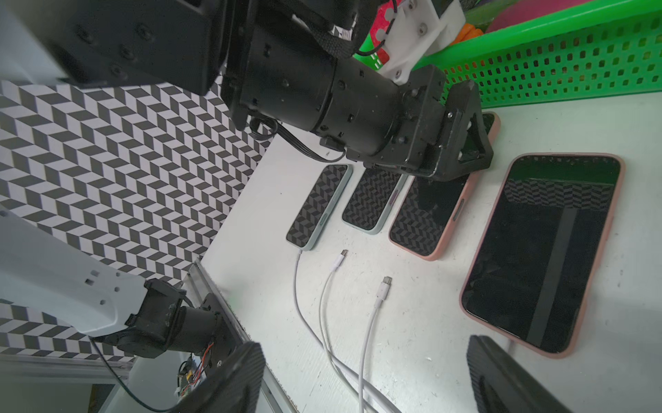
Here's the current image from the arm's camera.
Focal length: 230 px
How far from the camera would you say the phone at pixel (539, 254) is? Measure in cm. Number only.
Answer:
17
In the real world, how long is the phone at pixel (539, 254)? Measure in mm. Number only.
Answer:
148
